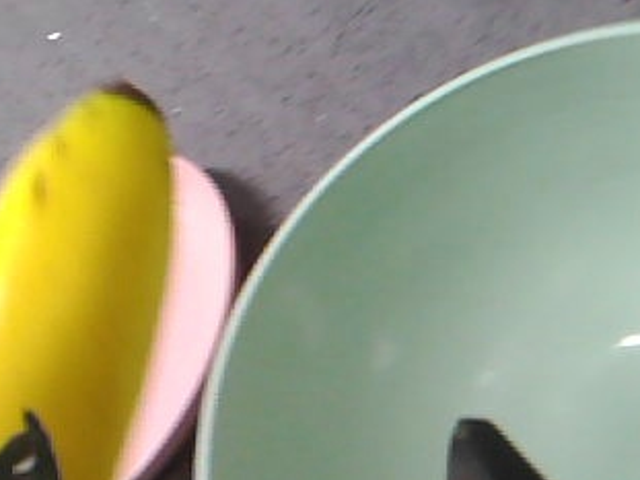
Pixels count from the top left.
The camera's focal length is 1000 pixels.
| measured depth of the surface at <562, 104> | 28cm |
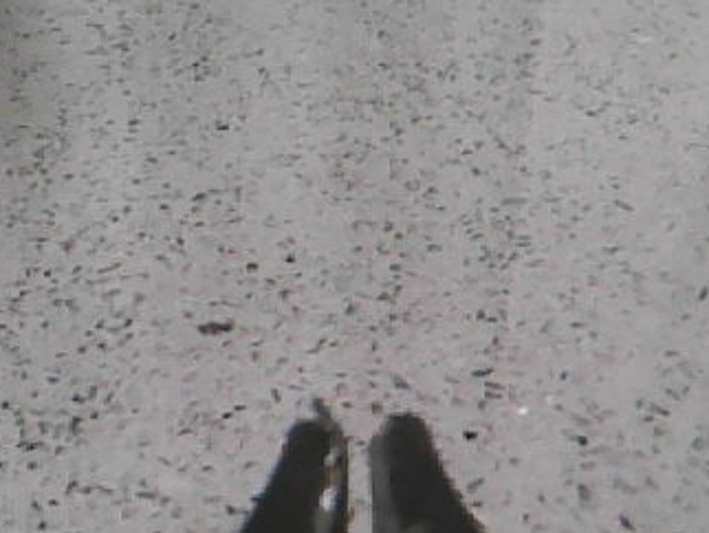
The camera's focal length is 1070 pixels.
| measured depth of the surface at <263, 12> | 28cm |
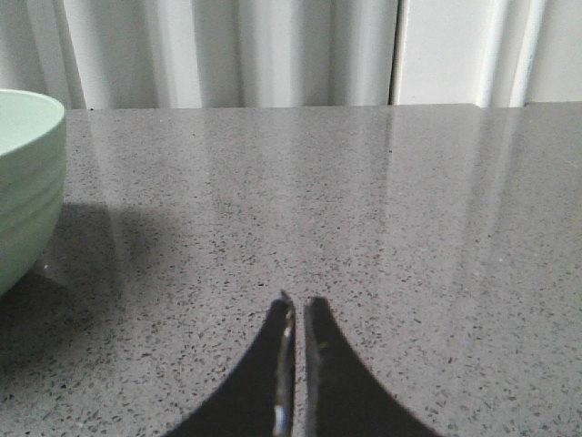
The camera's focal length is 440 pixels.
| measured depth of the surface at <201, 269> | 27cm |
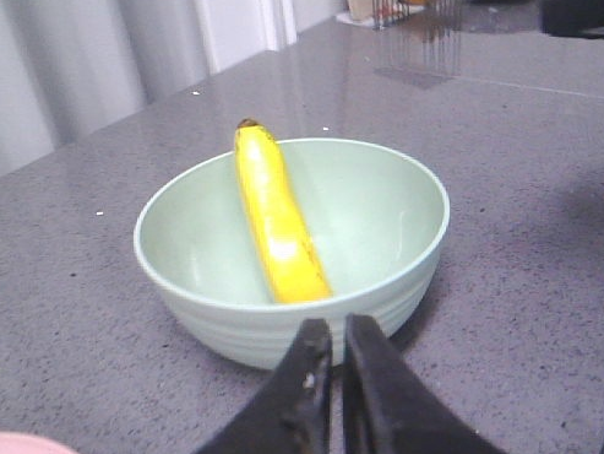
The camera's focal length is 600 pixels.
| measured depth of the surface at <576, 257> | 47cm |
